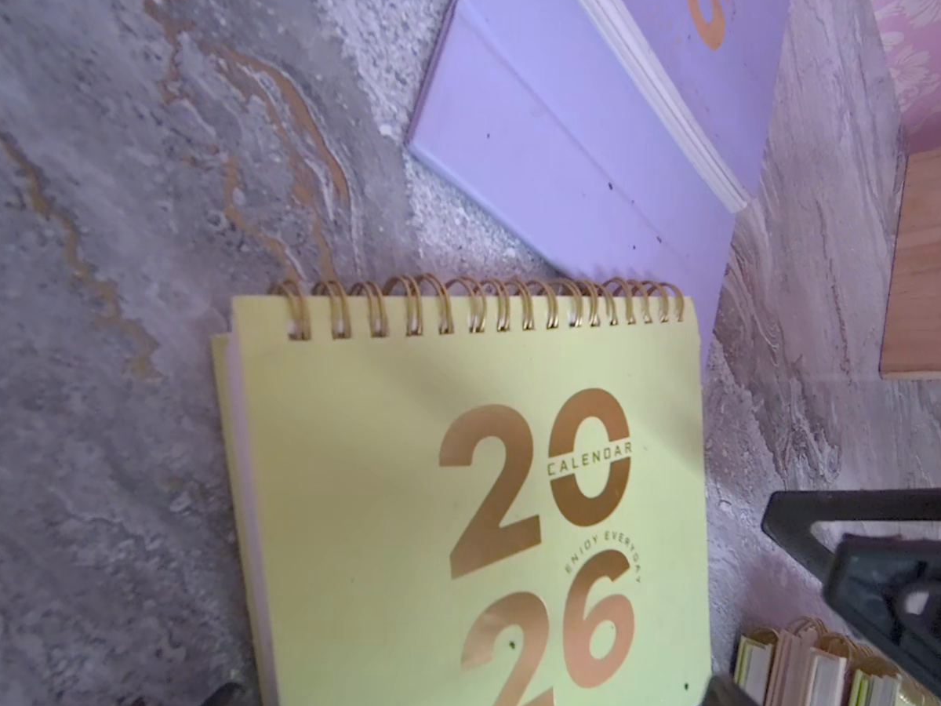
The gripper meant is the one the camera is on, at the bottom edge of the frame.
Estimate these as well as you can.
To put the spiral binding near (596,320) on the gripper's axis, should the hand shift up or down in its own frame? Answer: up
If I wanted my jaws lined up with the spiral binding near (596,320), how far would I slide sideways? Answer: right 1.3 inches
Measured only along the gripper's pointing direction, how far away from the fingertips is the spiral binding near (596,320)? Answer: 3.3 inches
